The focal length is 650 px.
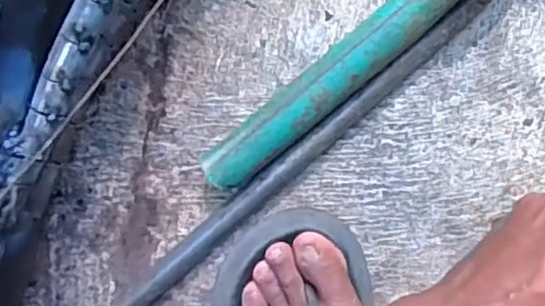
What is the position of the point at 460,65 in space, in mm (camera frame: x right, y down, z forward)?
(133, -62, 439)

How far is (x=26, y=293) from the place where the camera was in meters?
0.528

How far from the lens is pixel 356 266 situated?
1.528ft

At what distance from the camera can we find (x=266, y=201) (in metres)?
0.476

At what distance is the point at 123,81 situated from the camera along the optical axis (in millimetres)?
490

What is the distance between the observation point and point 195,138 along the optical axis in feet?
1.599

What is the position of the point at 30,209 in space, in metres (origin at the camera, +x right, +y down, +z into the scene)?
(-0.162, 0.036, 0.477)

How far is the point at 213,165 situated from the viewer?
0.447 metres

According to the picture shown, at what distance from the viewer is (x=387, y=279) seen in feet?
1.556

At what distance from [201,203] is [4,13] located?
0.604ft

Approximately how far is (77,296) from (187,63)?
197 millimetres

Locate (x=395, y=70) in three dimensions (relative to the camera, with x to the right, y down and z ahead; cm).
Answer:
(8.5, -5.6, 43.0)

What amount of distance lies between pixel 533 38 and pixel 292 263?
0.228 metres

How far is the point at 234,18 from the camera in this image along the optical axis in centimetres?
46.8

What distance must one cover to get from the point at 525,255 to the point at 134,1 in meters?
0.298

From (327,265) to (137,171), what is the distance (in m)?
0.160

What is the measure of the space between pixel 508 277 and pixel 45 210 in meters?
0.349

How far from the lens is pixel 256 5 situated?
463mm
